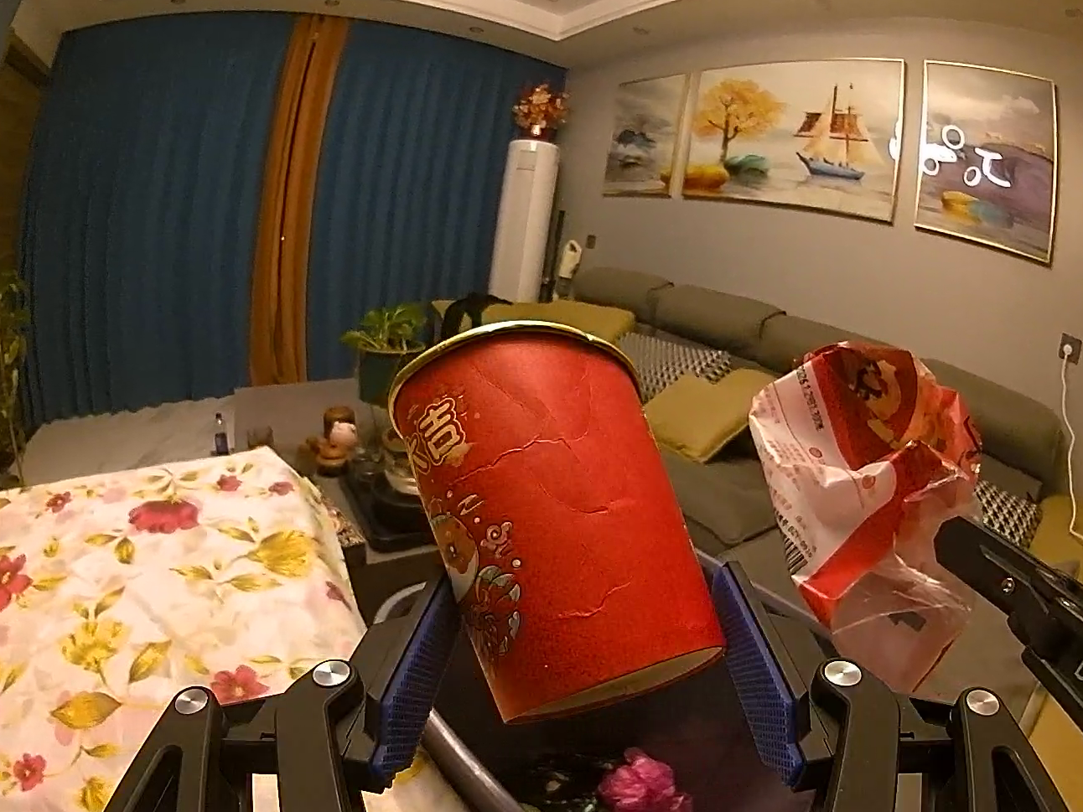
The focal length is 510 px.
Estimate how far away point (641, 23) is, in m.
2.174
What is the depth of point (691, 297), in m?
2.379
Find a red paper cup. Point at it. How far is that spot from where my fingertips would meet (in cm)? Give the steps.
Where the fingertips would meet: pixel (587, 582), depth: about 13.1 cm
Red paper cup: pixel (550, 503), depth: about 9.6 cm
Forward = object depth - fingertip depth = 9.6 - 13.1 = -3.5 cm
Right of the fingertips: about -0.7 cm
Down from the fingertips: about -2.5 cm
Straight-line distance = sqrt(forward^2 + right^2 + down^2) = sqrt((-3.5)^2 + (-0.7)^2 + (-2.5)^2) = 4.4 cm
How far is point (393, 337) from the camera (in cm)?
134.0
